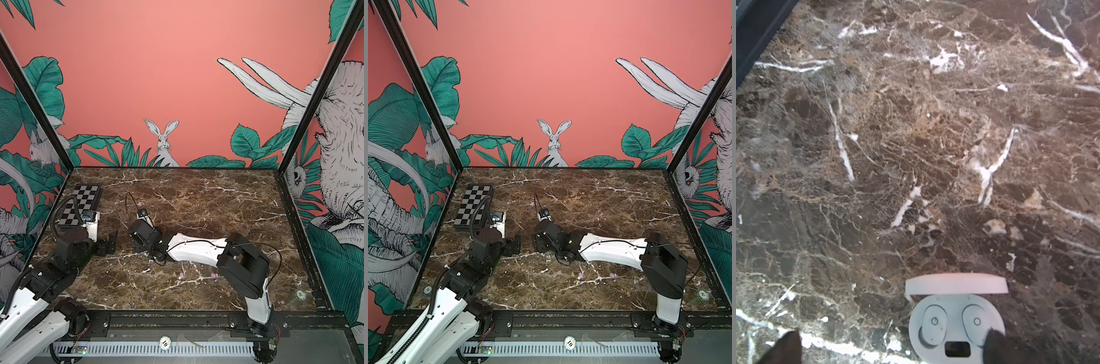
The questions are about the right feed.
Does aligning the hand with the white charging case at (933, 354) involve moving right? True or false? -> true
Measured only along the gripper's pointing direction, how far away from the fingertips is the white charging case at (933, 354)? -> 39 millimeters along the approach axis.
